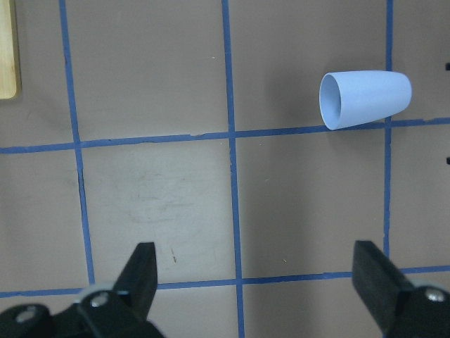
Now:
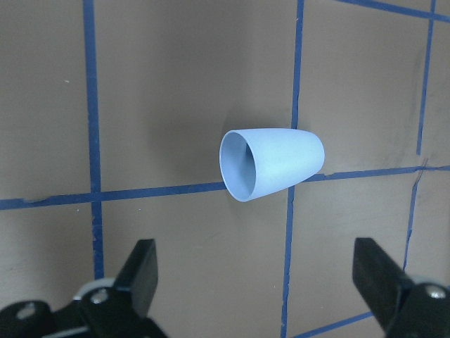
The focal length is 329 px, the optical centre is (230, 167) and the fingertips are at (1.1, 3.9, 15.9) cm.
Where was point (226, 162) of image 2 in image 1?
[325, 103]
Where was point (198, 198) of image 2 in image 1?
[306, 138]
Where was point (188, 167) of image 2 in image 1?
[296, 111]
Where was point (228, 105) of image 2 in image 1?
[326, 58]
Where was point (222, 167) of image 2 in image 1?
[321, 107]
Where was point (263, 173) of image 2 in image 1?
[349, 105]
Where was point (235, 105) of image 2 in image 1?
[332, 58]
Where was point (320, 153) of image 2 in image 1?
[407, 91]
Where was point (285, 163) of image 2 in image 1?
[370, 98]
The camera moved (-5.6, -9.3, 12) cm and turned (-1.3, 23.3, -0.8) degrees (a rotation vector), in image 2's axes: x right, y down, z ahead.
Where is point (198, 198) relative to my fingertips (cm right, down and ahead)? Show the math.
In image 1: (306, 138)
Lens distortion: small
Corrected for the turn = (306, 138) rotated by (1.3, -23.3, 0.8) degrees = (171, 131)
Shift in y = 131 - 198 = -67 px
Pixels from centre = 131 - 167 = -36 px
Depth = (focal length · move down - pixels from centre · move ahead) / shift = (329 · (-9.3) - (-36) · 12) / (-67) = (-3059.7 - (-432)) / (-67) = -2627.7 / (-67) = 39.2 cm
Right of the camera = (x - centre x) · depth / focal length = (198 - 230) · 39.2 / 329 = -3.8 cm
Down from the camera = (y - centre y) · depth / focal length = (198 - 167) · 39.2 / 329 = 3.7 cm
From the fingertips = (right, down, depth) - fingertips = (-3.8, 3.7, 39.2) - (1.1, 3.9, 15.9) = (-4.9, -0.2, 23.3) cm
Would closing now pinch that exact spot? no
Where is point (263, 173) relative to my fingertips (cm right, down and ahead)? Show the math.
In image 1: (349, 105)
Lens distortion: small
Corrected for the turn = (349, 105) rotated by (1.3, -23.3, 0.8) degrees = (211, 102)
Shift in y = 102 - 173 = -71 px
Pixels from centre = 102 - 167 = -65 px
Depth = (focal length · move down - pixels from centre · move ahead) / shift = (329 · (-9.3) - (-65) · 12) / (-71) = (-3059.7 - (-780)) / (-71) = -2279.7 / (-71) = 32.1 cm
Right of the camera = (x - centre x) · depth / focal length = (263 - 230) · 32.1 / 329 = 3.2 cm
Down from the camera = (y - centre y) · depth / focal length = (173 - 167) · 32.1 / 329 = 0.6 cm
From the fingertips = (right, down, depth) - fingertips = (3.2, 0.6, 32.1) - (1.1, 3.9, 15.9) = (2.1, -3.3, 16.2) cm
Would closing now pinch that exact spot? no
